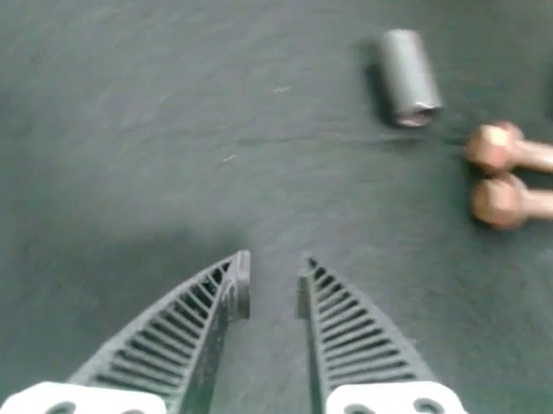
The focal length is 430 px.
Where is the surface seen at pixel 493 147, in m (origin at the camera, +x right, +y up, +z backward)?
(0.077, 0.021, -0.153)

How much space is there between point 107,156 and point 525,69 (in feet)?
0.557

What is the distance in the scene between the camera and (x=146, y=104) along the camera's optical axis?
0.548ft

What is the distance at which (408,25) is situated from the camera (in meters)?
0.181

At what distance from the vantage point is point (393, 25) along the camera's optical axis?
180 mm

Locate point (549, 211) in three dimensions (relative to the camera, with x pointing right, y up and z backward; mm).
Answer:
(96, -2, -152)

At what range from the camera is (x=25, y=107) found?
165 mm

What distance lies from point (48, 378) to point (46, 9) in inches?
5.67

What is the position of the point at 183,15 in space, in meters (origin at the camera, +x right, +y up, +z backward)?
(-0.039, 0.079, -0.178)

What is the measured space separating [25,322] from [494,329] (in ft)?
0.525

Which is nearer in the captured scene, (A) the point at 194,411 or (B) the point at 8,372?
(A) the point at 194,411

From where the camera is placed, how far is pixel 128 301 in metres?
0.147

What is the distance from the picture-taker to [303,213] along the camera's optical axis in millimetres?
158

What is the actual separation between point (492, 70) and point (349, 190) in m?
0.079

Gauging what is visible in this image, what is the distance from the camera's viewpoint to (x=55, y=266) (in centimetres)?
15.0

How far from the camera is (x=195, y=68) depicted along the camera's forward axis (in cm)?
17.2

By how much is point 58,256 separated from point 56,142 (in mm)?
44

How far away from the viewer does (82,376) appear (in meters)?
0.081

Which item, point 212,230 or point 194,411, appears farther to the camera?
point 212,230

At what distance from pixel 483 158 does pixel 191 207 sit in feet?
0.352
